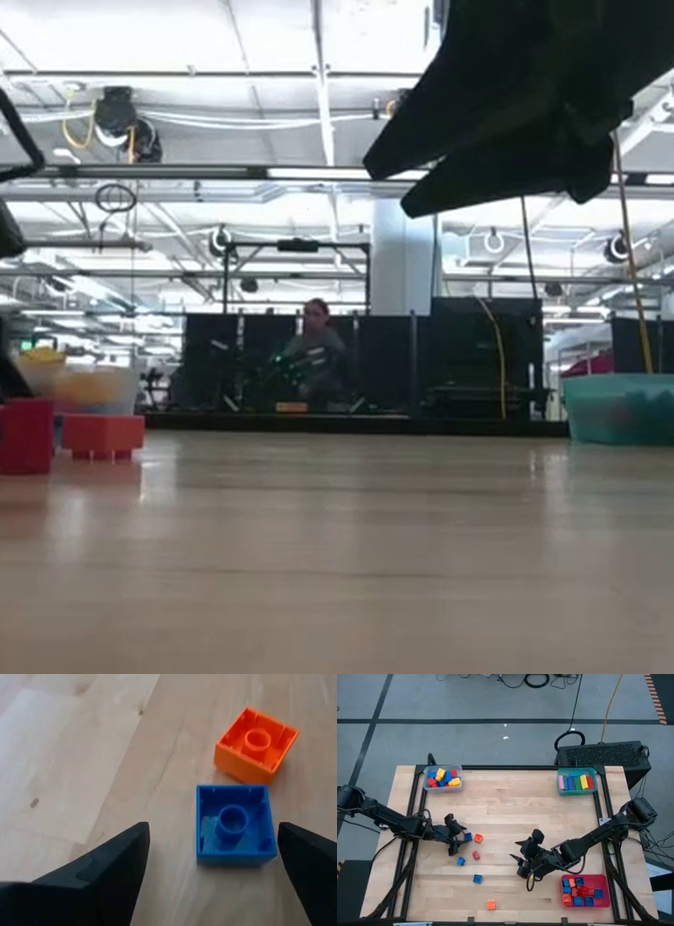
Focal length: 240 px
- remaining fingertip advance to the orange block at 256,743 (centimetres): 3
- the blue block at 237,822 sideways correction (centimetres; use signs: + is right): +1
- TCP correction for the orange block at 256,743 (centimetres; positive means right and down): [+3, -4]
